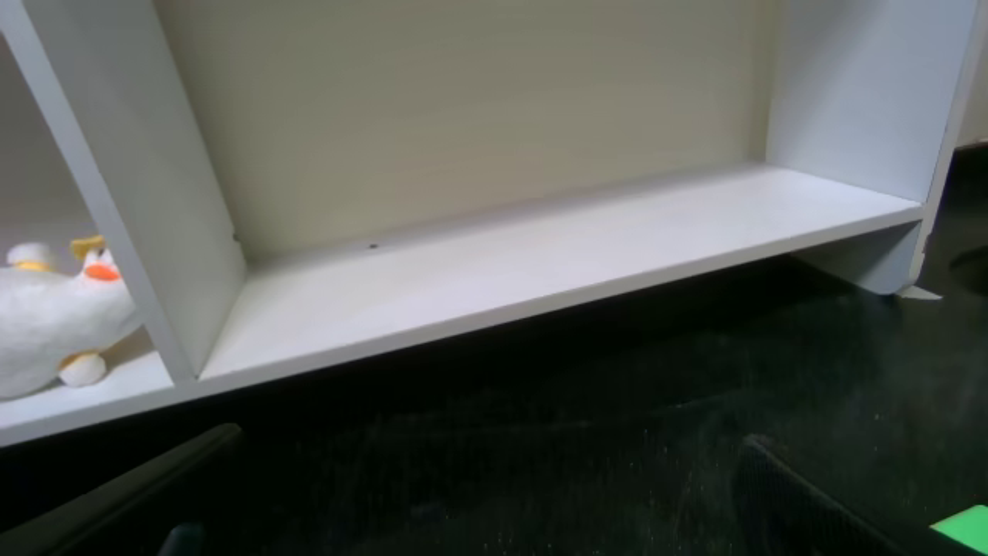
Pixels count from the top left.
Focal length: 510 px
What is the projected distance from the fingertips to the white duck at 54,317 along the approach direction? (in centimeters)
14.8
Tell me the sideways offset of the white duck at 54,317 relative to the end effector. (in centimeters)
left by 26.6
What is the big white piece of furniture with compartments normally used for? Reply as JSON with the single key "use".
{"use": "storing or displaying items"}
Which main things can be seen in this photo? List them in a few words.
White shelf unit, white toy bird, dark surface, green object
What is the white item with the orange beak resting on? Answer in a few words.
A white shelf
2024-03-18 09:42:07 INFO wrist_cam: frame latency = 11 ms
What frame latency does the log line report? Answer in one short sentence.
The reported frame latency is 11 ms.
